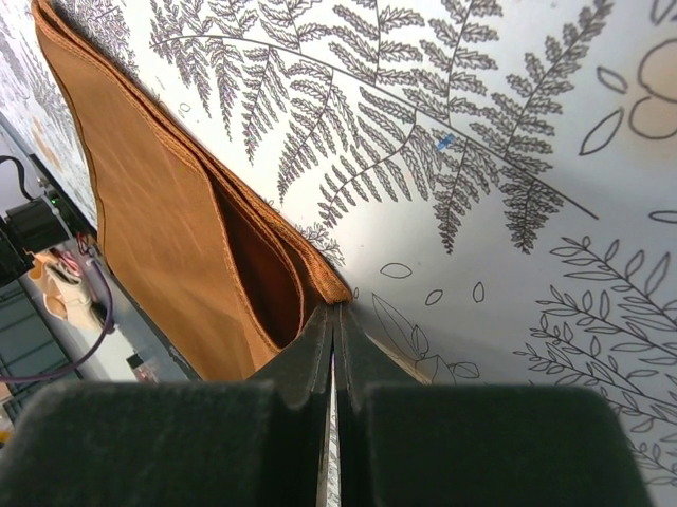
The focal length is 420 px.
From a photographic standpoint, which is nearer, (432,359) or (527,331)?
(527,331)

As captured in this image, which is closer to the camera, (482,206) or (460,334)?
(482,206)

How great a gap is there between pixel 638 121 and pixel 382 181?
0.06 meters

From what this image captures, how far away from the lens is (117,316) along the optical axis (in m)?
0.78

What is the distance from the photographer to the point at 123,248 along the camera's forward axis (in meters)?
0.34

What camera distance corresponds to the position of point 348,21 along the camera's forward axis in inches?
3.51

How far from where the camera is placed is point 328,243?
5.41 inches

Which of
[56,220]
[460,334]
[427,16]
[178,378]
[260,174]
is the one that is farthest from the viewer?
[178,378]

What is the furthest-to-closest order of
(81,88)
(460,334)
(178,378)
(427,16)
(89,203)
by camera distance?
1. (178,378)
2. (89,203)
3. (81,88)
4. (460,334)
5. (427,16)

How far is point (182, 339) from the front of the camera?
0.33m

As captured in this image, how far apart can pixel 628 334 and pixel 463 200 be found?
4.1cm

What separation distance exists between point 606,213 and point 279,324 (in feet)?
0.41

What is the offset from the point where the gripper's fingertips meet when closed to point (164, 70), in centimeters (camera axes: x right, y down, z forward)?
(-6.7, -9.2, 1.1)

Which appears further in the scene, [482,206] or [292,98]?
[292,98]

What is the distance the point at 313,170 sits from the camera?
0.12 m

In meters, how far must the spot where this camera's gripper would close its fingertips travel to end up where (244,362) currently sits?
0.12

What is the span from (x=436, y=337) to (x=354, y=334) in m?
0.03

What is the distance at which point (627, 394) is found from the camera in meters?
0.08

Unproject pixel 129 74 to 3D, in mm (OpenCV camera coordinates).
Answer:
(-95, -83, 186)

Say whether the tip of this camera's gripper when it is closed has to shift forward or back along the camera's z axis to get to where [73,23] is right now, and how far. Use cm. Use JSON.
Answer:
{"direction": "forward", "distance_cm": 5.6}

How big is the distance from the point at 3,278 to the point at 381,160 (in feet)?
1.80

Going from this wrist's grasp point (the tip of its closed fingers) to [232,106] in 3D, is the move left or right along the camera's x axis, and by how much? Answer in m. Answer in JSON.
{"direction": "left", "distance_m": 0.034}

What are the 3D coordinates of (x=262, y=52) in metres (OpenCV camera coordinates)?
(-0.021, -0.057, 0.114)

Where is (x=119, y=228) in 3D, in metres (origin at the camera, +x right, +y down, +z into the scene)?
(-0.175, -0.023, 0.328)

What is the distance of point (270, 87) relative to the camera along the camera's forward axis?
0.12 meters

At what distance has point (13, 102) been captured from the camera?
457 mm

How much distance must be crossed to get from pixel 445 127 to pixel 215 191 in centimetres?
10.9
